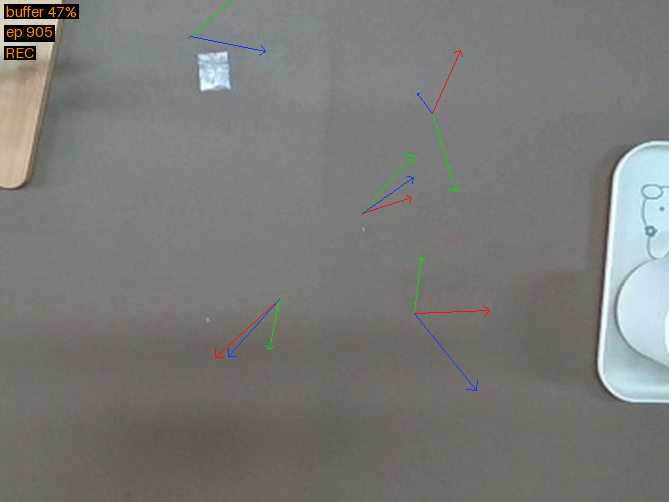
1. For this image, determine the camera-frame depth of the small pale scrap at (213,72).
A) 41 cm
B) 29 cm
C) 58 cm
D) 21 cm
C
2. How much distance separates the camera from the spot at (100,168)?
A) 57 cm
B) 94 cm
A
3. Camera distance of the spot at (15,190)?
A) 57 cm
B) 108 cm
A
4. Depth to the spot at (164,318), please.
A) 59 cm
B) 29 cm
A
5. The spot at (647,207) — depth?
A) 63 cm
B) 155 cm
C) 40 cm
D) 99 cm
A
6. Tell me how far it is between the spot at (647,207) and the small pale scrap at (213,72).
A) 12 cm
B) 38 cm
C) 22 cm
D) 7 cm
B
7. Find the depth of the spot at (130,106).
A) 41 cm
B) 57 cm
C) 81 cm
B
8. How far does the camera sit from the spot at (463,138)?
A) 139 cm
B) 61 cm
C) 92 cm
B
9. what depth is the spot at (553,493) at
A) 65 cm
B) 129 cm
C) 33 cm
A
